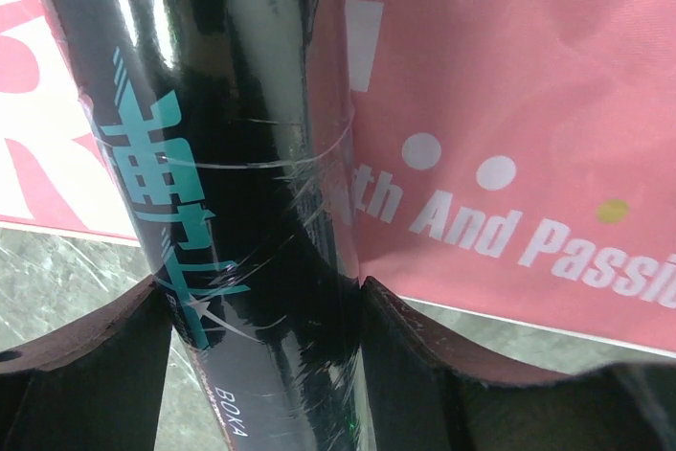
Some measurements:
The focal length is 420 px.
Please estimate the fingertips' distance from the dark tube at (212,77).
Straight-line range from the fingertips to the dark tube at (212,77): 8.4cm.
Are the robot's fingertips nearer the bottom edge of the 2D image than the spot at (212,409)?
No.
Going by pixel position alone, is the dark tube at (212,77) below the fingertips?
No.
